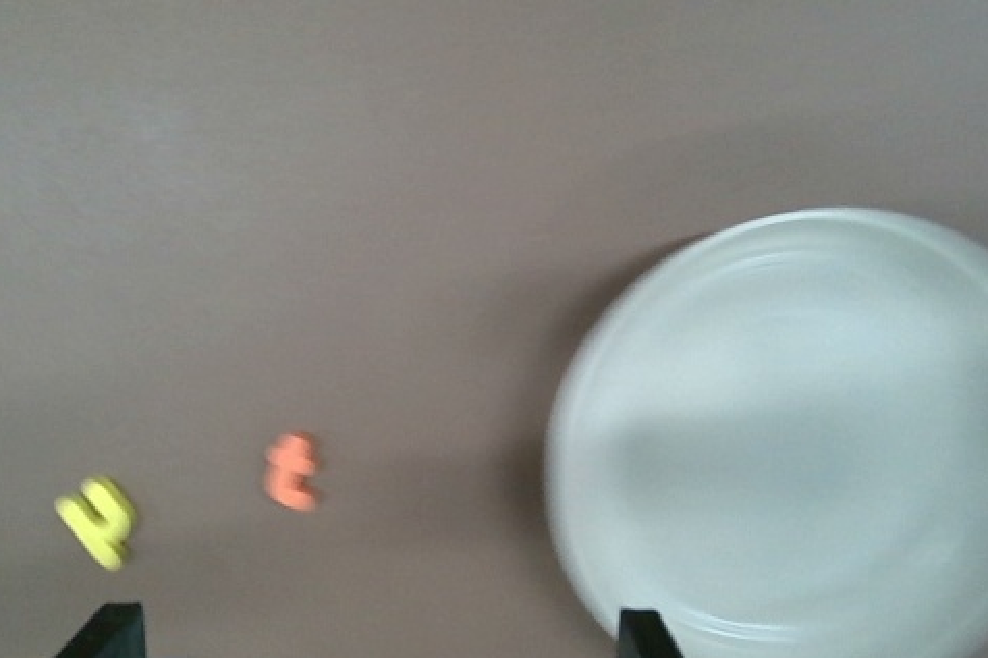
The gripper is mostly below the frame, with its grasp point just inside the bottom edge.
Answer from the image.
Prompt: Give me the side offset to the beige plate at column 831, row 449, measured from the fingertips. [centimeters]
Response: 17.1 centimeters right

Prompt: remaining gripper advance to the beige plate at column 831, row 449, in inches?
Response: 6.3 inches

